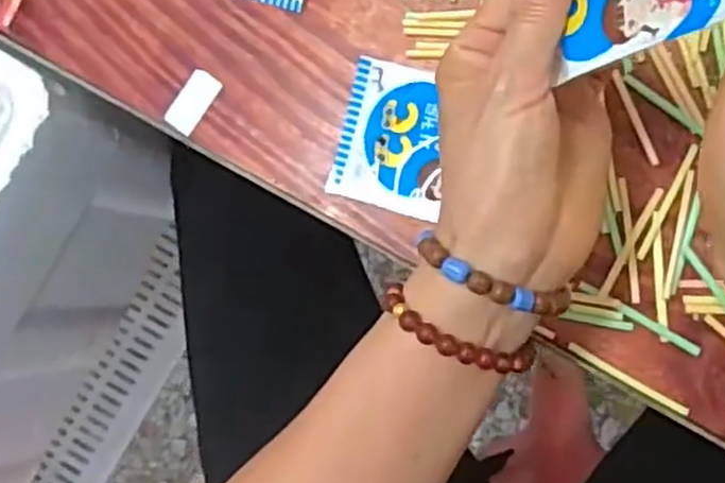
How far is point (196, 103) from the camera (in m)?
0.404
